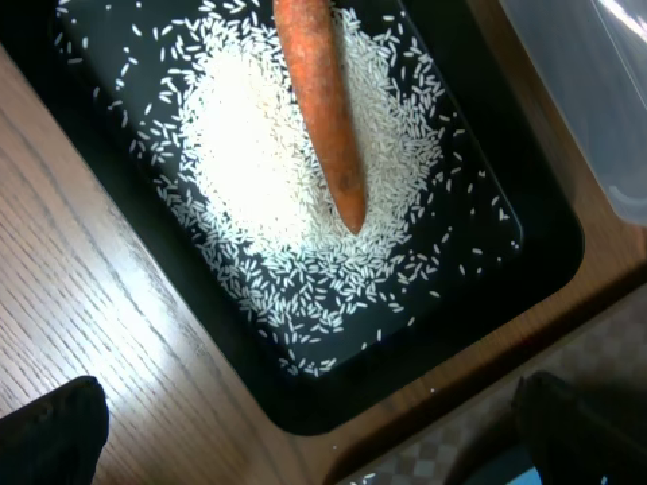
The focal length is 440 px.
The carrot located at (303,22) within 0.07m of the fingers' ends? No.
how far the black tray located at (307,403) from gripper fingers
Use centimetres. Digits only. 16.8
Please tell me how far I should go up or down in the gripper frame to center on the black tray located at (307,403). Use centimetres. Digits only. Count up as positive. -12.2
